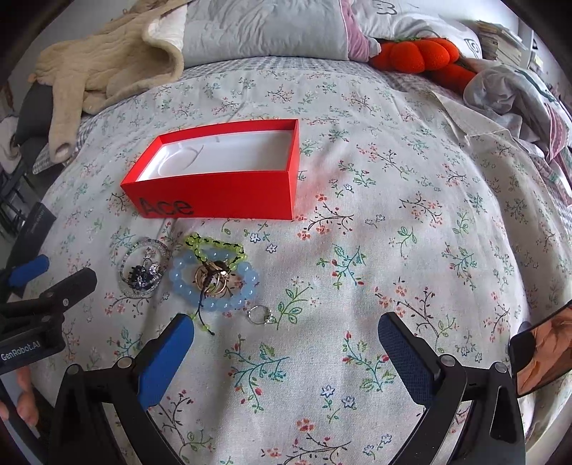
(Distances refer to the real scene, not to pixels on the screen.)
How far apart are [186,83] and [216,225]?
448mm

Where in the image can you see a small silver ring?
(260, 316)

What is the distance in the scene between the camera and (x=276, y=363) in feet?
0.45

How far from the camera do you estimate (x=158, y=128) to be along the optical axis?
35.1cm

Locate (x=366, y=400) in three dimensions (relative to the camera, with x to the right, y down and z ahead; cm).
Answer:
(5.5, 10.4, 12.1)

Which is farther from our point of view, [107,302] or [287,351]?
[107,302]

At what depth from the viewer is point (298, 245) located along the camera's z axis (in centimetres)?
19.2

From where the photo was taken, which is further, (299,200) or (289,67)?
(289,67)

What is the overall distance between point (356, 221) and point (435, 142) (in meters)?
0.24

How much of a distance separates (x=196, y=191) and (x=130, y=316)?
0.13m

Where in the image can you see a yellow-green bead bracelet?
(218, 247)

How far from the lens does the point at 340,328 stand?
0.15 meters

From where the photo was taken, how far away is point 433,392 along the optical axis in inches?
2.02

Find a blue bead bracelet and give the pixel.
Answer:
(215,304)

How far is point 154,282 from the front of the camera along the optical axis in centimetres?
18.2

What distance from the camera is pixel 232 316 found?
6.28 inches

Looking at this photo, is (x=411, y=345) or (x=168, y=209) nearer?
(x=411, y=345)

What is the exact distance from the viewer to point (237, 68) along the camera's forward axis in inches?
15.93

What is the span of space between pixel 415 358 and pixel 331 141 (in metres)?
0.27

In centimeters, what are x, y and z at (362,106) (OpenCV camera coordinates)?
(14.5, -28.1, 34.0)
